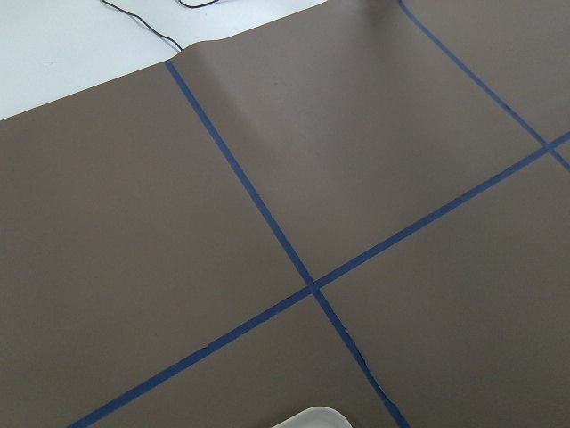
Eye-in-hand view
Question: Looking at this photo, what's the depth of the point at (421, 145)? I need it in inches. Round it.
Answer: Around 23 inches

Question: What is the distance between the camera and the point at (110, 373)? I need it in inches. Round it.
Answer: Around 16 inches

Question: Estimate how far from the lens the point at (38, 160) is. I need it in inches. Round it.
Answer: Around 21 inches

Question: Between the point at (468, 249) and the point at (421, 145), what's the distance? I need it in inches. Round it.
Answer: Around 6 inches

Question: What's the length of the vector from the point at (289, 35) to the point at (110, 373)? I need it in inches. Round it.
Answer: Around 21 inches

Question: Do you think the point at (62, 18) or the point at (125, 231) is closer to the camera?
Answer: The point at (125, 231)

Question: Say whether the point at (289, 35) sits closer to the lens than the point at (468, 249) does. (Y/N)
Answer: N

